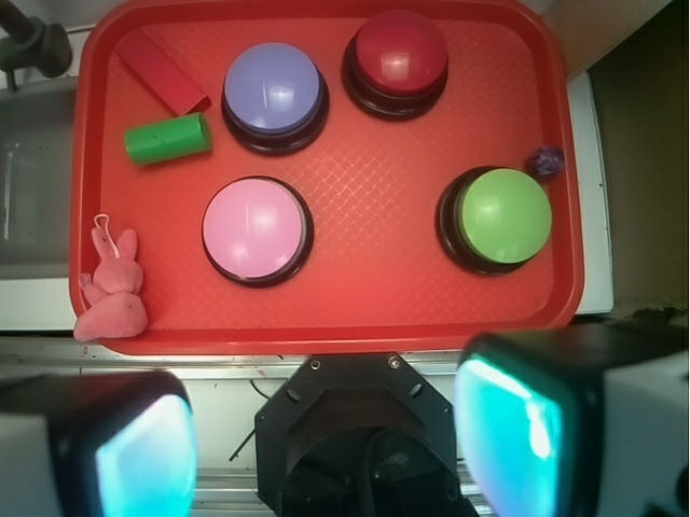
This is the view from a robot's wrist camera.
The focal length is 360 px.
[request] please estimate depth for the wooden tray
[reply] This image doesn't seem to have a wooden tray in it.
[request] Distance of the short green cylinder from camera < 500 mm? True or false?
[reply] true
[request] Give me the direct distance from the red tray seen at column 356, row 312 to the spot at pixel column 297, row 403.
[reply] 80 mm
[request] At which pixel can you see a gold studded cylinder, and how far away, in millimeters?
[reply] This image doesn't seem to have a gold studded cylinder in it.
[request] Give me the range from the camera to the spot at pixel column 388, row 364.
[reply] 261 mm
